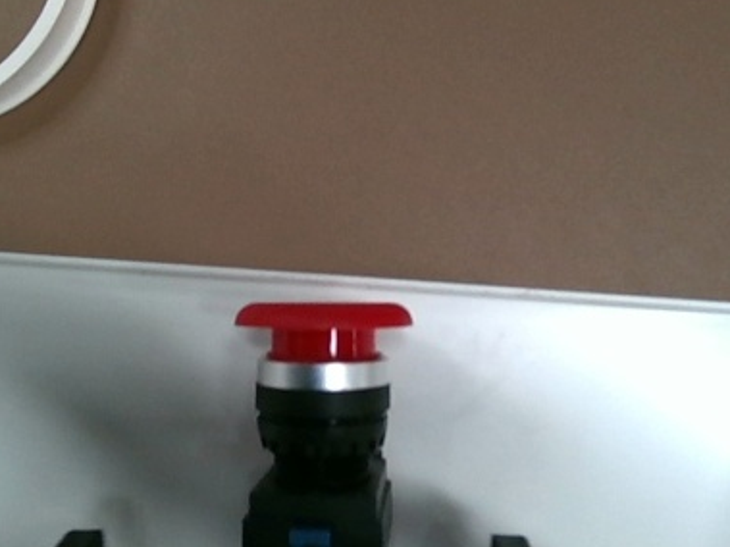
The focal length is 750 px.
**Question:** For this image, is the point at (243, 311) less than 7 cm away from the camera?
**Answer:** no

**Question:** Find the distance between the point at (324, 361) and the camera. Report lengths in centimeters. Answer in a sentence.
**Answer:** Along the camera's viewing axis, the point at (324, 361) is 15.5 cm out.

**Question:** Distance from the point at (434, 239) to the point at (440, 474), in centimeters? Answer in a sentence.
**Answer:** The segment joining the point at (440, 474) and the point at (434, 239) has a length of 16.1 cm.

